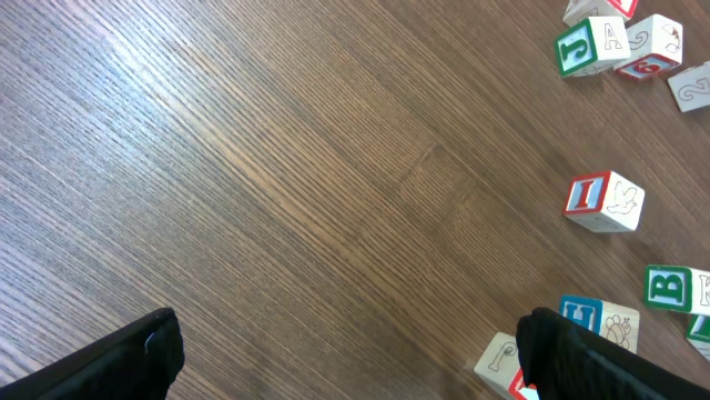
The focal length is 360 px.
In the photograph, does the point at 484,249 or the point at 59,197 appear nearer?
the point at 59,197

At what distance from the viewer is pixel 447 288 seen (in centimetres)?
21.6

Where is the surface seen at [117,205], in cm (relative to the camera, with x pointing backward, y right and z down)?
(-17.2, -11.5, 0.2)

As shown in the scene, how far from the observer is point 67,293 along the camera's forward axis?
0.16m

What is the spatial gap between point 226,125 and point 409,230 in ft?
0.39

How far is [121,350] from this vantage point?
72 mm

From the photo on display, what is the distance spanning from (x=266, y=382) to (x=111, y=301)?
0.08 m

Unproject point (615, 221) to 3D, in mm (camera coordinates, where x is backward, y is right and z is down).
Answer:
(-222, 162, 13)

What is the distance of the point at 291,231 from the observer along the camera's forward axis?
19.4 centimetres

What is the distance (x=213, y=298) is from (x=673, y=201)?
33.9cm

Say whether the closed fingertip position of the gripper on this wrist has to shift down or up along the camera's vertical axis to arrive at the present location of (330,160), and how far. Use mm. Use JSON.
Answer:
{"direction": "up", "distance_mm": 57}

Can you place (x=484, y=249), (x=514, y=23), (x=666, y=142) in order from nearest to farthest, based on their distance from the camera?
(x=484, y=249) → (x=514, y=23) → (x=666, y=142)

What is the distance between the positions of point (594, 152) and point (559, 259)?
8.5 centimetres

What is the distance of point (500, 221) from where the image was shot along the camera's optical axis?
232 mm

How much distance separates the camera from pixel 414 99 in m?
0.22

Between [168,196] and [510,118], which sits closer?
[168,196]

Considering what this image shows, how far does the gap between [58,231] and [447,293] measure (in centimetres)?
20.3

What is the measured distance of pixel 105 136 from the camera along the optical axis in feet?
0.57

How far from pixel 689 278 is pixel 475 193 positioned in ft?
0.51

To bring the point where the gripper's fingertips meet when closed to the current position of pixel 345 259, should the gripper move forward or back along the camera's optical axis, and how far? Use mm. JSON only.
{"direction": "forward", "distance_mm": 106}

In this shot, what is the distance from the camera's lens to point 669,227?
0.902 feet

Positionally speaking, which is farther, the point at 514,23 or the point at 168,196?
the point at 514,23

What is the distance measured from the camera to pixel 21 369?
0.16 meters

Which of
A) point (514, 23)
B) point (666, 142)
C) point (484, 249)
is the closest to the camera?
point (484, 249)

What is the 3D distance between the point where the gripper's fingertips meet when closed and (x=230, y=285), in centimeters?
10.8

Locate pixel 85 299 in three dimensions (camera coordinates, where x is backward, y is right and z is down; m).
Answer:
(-0.164, -0.124, 0.045)

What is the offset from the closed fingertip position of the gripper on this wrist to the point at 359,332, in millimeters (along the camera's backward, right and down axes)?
(-103, 3, 39)
